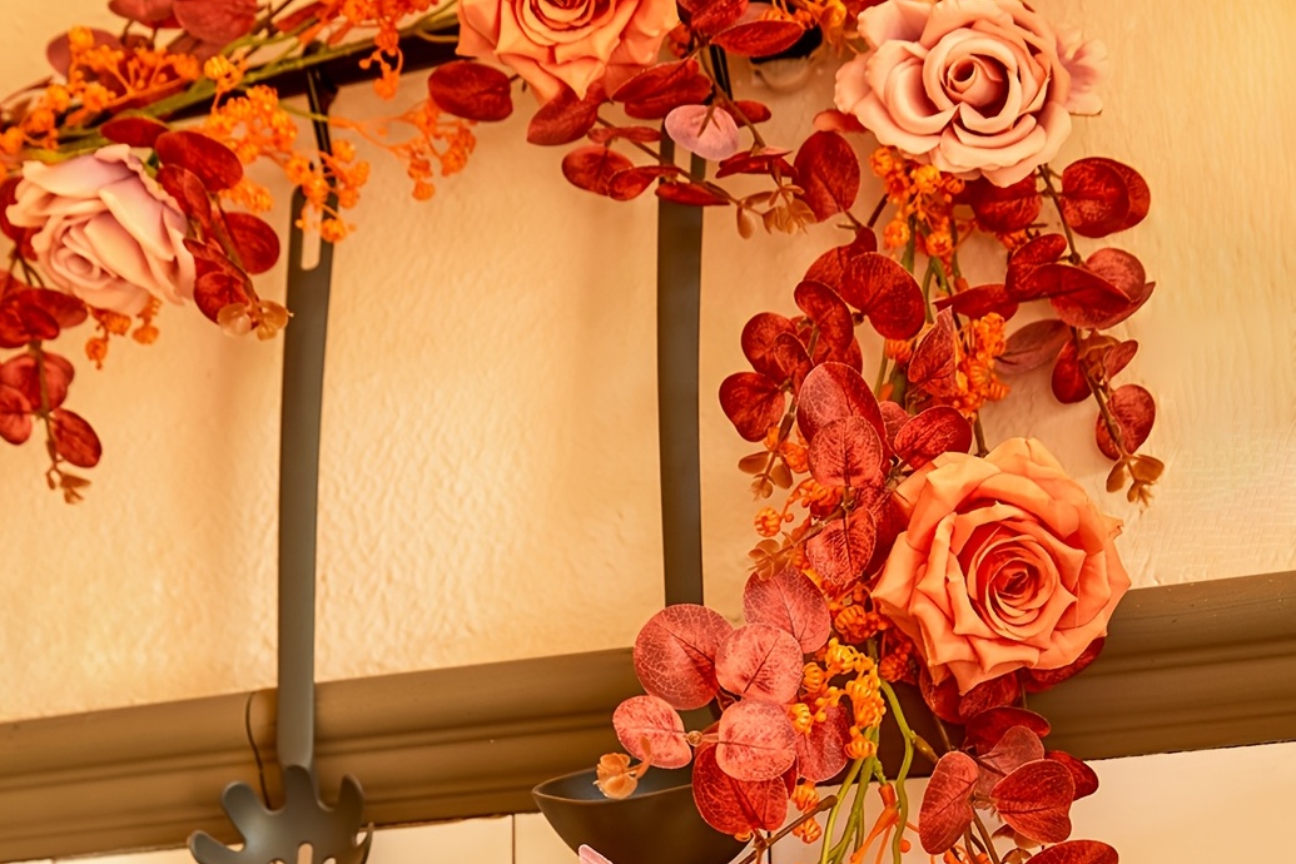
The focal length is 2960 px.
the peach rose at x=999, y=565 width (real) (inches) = 3.2
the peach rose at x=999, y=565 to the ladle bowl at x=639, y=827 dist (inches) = 6.4
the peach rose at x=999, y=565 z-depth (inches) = 40.0
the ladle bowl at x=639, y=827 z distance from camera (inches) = 42.3
